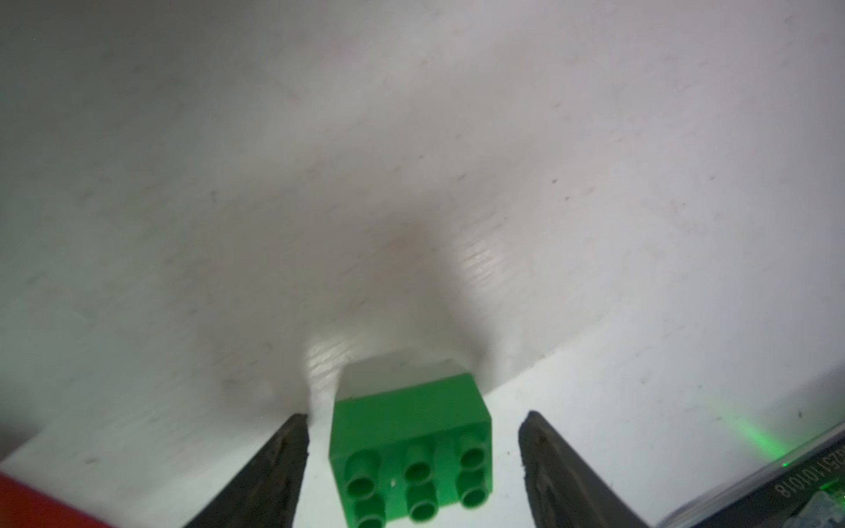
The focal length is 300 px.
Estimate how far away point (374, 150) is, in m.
0.075
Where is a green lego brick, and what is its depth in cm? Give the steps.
Position in the image: (412, 441)
Edges: (333, 471), (491, 437)
Apparent size = √((491 - 333)² + (471 - 437)²) = 162 px
Physical size ≈ 4.6 cm
Distance = focal length · physical size / apparent size = 300 · 4.6 / 162 = 8.5 cm
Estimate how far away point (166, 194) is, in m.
0.072
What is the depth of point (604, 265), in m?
0.097
